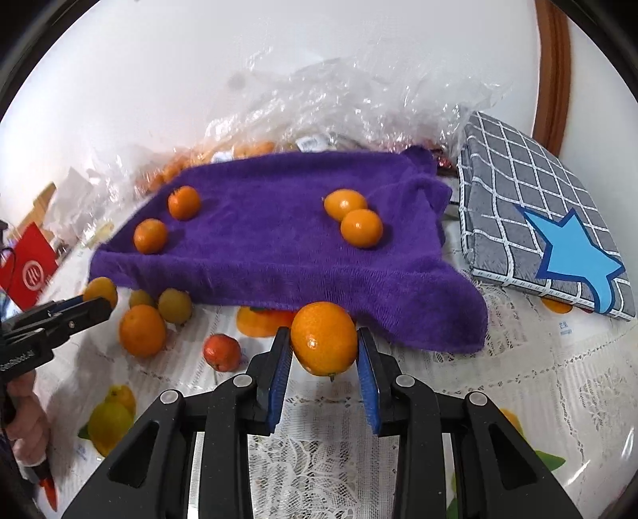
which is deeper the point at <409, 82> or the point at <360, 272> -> The point at <409, 82>
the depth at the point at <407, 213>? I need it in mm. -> 194 millimeters
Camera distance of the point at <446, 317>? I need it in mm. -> 123 millimeters
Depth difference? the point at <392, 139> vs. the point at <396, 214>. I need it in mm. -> 93 millimeters
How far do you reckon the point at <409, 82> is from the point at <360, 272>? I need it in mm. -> 270 millimeters
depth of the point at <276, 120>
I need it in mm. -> 357 millimeters
